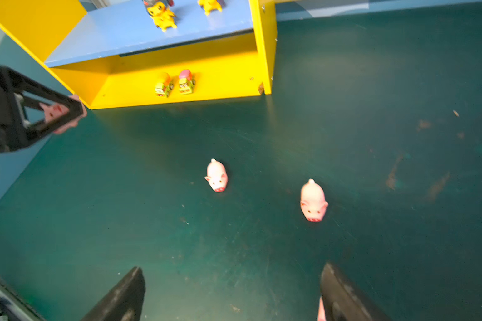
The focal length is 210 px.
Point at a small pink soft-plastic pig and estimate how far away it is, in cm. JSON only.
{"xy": [313, 205], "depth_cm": 28.4}
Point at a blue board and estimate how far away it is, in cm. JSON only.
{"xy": [118, 29], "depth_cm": 47.6}
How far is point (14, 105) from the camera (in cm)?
17.0
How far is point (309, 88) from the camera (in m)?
0.420
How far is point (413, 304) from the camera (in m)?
0.227
